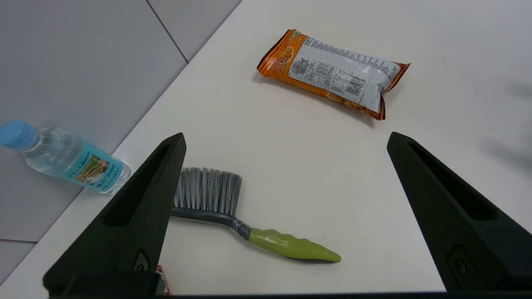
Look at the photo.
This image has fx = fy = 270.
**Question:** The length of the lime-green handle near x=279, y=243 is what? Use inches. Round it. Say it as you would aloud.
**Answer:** four inches

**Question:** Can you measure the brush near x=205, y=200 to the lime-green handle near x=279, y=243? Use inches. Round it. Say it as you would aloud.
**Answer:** four inches

